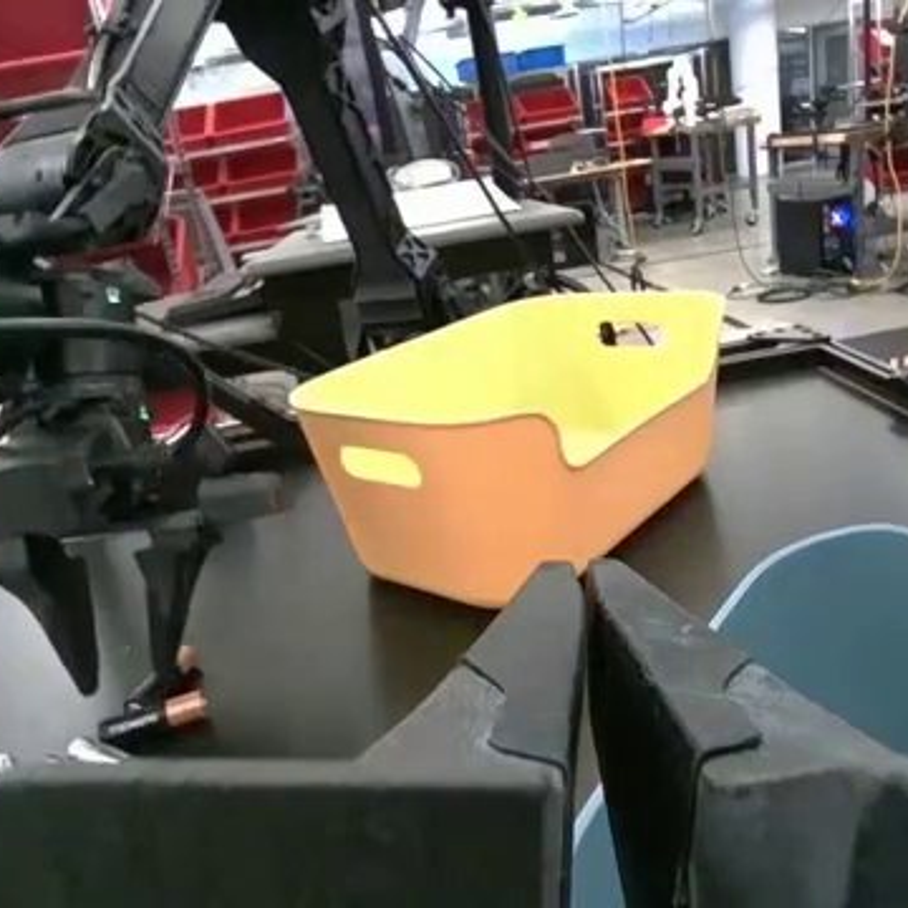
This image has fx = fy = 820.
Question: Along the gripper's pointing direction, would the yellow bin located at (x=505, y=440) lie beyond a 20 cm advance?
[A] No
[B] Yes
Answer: B

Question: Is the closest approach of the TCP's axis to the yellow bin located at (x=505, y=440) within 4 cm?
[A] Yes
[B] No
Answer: B

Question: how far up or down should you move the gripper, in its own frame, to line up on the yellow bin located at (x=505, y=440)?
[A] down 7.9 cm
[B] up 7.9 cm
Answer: A

